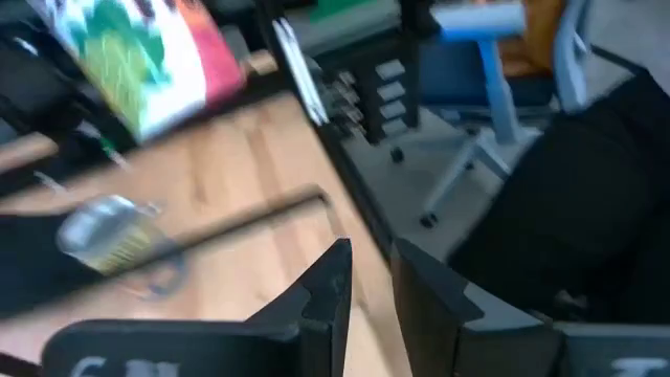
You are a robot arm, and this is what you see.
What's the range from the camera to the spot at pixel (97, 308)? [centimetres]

Around 37.3 centimetres.

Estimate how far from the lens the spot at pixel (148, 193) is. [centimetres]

Around 48.6 centimetres.

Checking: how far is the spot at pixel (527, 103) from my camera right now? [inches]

It's about 35.2 inches away.

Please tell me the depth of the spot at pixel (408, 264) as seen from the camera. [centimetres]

I'd estimate 8.5 centimetres.

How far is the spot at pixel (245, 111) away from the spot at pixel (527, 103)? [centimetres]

Straight line: 73.8 centimetres.

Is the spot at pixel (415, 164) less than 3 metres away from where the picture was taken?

yep

